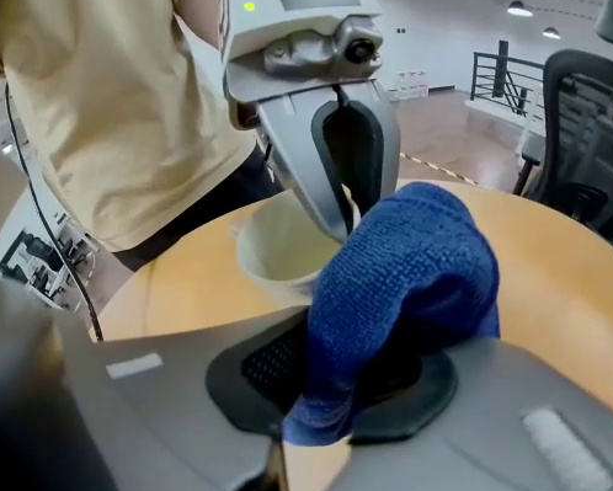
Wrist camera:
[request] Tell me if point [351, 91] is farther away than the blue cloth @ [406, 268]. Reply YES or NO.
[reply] YES.
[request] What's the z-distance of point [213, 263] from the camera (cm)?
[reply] 28.5 cm.
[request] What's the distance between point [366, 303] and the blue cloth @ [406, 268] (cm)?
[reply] 2.4 cm.
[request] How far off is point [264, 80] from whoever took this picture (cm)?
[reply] 7.5 cm.
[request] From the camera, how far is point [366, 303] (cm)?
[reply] 7.7 cm.
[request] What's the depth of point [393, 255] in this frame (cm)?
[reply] 6.9 cm.
